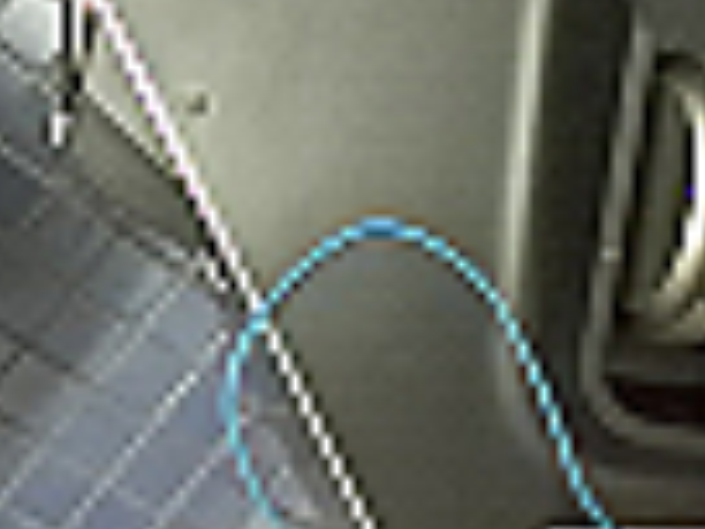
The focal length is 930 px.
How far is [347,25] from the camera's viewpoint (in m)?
0.40

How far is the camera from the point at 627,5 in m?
0.38

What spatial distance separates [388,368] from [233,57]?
0.14 meters

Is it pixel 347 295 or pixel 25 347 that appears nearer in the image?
pixel 347 295

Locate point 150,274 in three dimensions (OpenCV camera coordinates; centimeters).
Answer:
(-14.4, 0.7, 70.1)

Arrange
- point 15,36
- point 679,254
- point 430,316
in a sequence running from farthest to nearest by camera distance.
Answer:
point 15,36 → point 430,316 → point 679,254

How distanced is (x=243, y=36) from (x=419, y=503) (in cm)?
21.3

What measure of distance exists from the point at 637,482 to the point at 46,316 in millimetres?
446

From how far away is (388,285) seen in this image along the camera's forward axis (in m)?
0.40

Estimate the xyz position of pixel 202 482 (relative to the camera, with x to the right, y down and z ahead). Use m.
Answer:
(-0.111, 0.165, 0.730)

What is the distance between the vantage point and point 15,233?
0.68 m

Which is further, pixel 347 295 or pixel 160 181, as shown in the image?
pixel 160 181

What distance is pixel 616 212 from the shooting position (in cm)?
37.9

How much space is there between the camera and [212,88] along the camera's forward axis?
1.274 feet

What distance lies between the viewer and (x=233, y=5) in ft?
1.28

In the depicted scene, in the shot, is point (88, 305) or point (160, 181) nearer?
point (160, 181)

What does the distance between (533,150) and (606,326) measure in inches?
3.33

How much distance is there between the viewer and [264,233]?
39.2 cm

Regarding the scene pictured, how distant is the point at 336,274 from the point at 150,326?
344 mm

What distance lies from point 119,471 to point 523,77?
461 mm

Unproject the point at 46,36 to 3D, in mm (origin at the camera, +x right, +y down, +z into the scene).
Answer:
(-206, -157, 666)

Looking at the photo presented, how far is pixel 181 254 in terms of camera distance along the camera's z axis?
702 mm

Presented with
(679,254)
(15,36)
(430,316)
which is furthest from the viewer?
(15,36)
